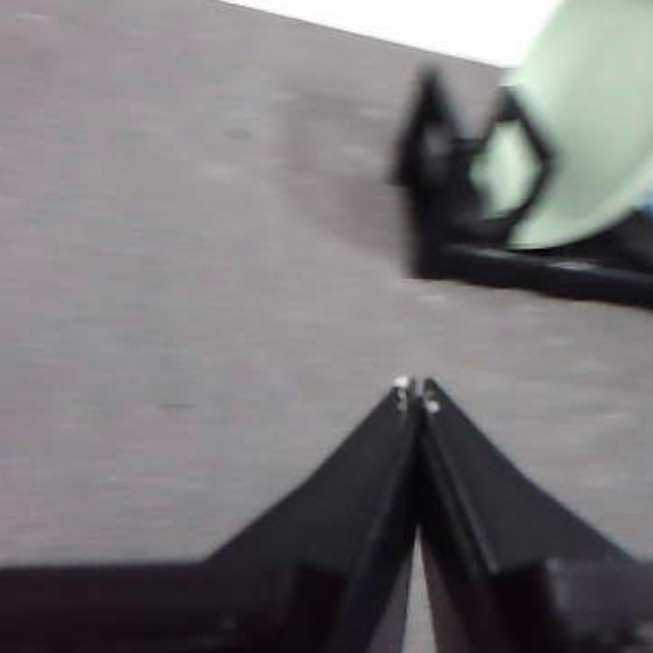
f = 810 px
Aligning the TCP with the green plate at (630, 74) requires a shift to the right.
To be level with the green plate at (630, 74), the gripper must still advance 0.355 metres.
